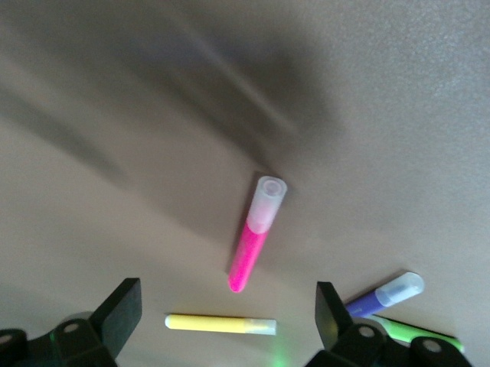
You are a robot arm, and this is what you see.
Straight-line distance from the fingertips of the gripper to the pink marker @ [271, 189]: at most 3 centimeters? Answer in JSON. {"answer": false}
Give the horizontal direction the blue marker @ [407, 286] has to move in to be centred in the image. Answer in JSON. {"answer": "left"}
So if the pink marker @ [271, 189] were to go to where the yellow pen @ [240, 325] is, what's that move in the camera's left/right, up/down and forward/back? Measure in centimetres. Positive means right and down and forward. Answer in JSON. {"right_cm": -2.0, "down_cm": 15.3, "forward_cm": 17.2}
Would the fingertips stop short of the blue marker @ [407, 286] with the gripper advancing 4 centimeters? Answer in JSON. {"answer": true}
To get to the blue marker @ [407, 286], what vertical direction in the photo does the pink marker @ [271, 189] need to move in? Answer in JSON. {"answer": "down"}
